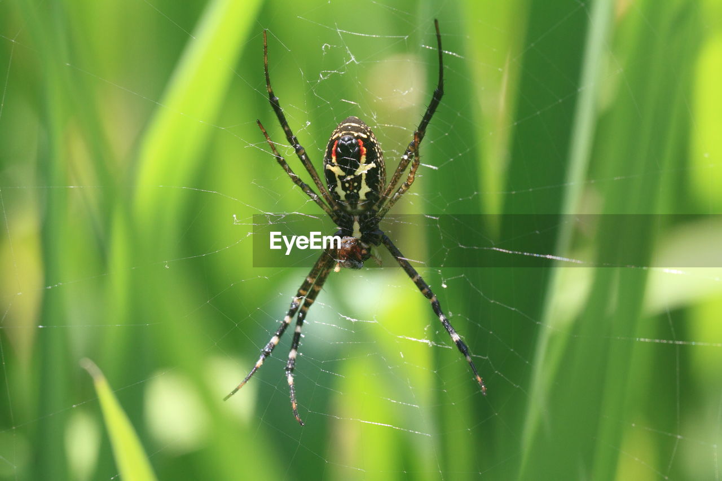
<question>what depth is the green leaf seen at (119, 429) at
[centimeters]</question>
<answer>8.5cm.</answer>
